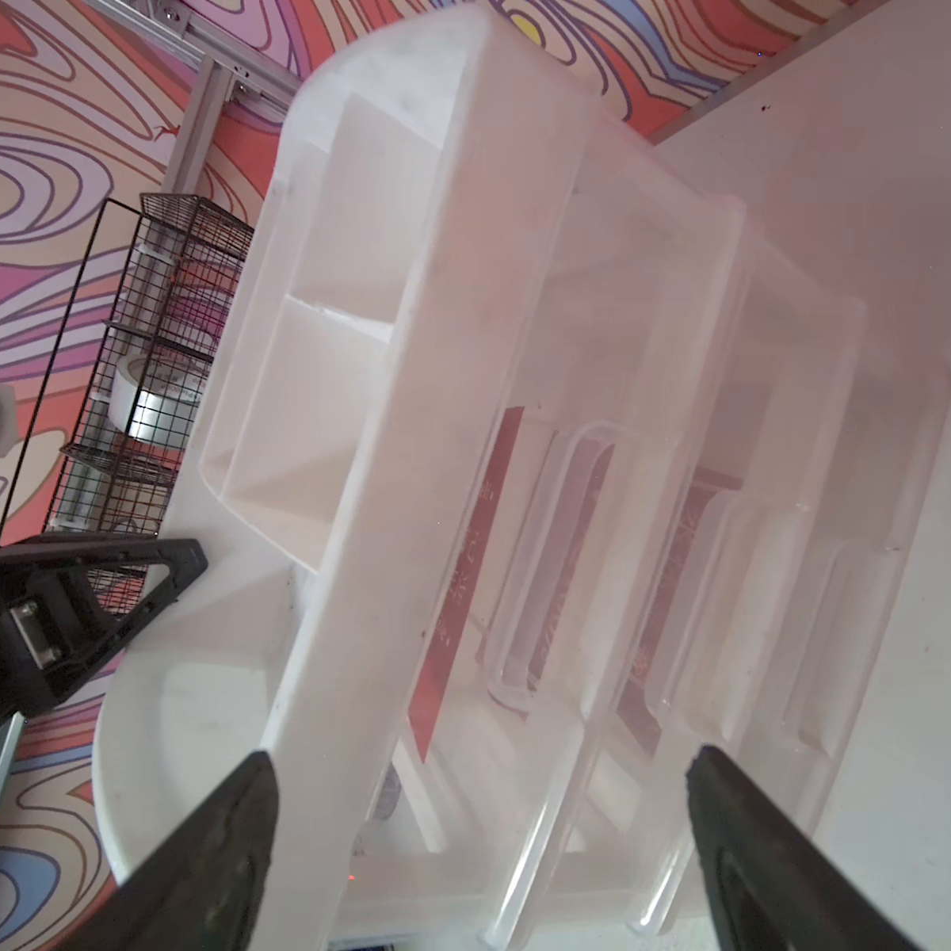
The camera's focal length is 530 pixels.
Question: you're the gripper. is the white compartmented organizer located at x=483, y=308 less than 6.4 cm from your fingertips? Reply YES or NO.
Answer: NO

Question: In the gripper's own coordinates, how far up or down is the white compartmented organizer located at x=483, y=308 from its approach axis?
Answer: up: 6.7 cm

